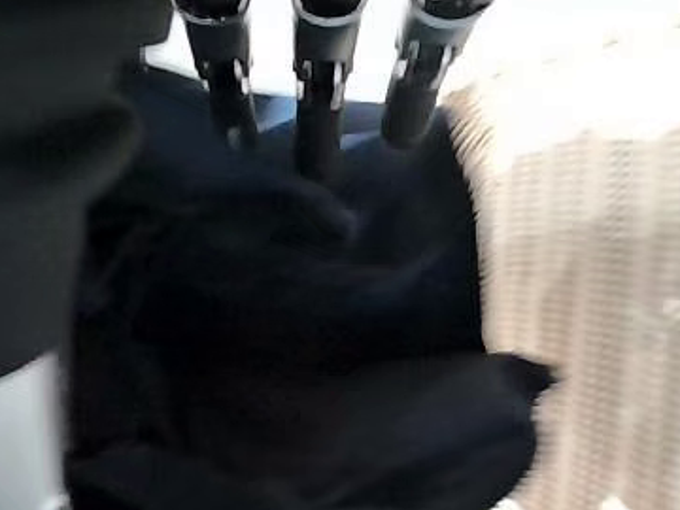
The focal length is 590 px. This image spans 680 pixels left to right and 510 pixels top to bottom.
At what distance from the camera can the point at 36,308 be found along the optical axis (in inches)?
2.57

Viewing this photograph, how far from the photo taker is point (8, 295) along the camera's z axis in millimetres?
62

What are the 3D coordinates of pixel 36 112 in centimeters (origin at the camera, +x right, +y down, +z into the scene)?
(-2.9, -1.4, 5.4)

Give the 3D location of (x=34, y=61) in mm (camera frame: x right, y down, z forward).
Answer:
(-27, -18, 52)

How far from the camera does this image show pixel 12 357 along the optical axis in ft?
0.22

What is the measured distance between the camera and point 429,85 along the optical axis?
141 millimetres

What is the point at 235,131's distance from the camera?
0.549 ft

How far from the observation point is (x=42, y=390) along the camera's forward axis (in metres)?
0.07

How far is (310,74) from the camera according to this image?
141mm

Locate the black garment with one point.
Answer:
(288,382)

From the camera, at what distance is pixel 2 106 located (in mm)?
52
